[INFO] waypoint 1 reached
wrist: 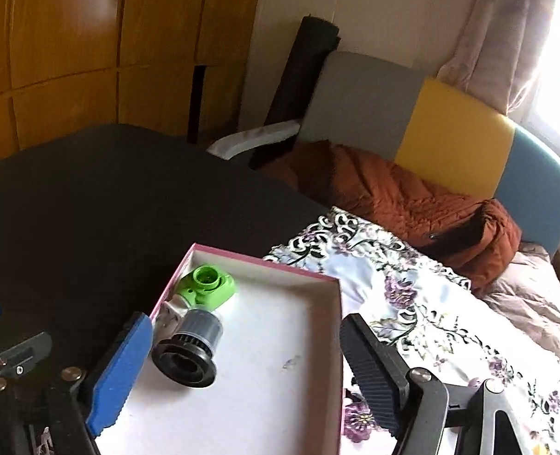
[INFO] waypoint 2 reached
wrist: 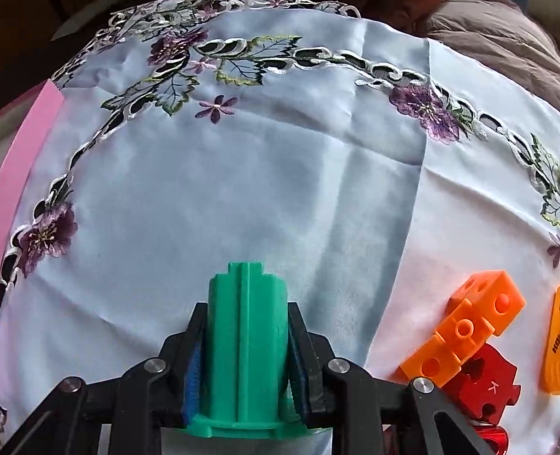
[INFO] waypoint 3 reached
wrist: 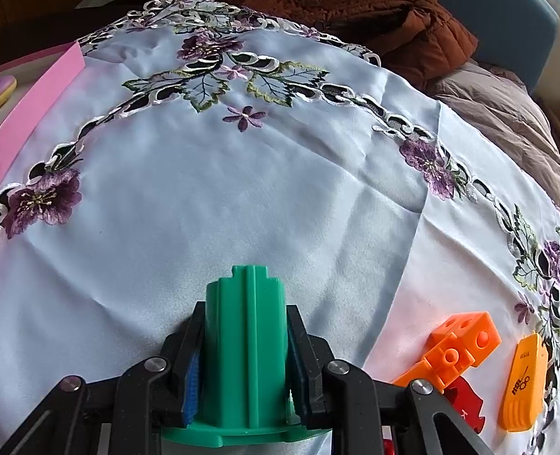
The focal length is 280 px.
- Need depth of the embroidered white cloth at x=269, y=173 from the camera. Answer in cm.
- 16.5 cm
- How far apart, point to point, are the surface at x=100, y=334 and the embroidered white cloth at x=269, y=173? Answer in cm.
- 12.5 cm
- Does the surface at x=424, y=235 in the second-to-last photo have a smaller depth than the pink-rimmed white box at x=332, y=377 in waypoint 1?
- yes
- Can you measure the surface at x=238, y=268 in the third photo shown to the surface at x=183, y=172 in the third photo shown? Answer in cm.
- 8.5 cm
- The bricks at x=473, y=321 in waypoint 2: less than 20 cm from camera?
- yes
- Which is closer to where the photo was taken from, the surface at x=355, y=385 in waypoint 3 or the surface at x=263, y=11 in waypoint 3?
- the surface at x=355, y=385 in waypoint 3
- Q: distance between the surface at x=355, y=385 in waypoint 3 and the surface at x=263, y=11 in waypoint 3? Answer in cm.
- 57.6 cm
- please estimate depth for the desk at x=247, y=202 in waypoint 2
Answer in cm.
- 14.6 cm
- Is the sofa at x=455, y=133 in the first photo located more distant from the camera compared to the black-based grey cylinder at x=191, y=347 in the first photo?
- yes
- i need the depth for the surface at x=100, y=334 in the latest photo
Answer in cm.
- 10.0 cm
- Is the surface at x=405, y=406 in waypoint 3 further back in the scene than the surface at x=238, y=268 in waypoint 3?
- no
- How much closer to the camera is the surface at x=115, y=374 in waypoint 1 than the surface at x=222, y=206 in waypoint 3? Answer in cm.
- 7.5 cm
